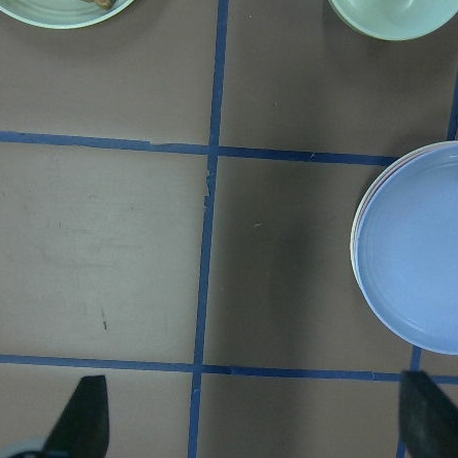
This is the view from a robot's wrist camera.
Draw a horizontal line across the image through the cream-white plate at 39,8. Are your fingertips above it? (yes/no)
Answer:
No
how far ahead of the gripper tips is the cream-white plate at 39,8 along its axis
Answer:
Around 315 mm
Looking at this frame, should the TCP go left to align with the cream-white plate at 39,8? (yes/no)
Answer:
Yes
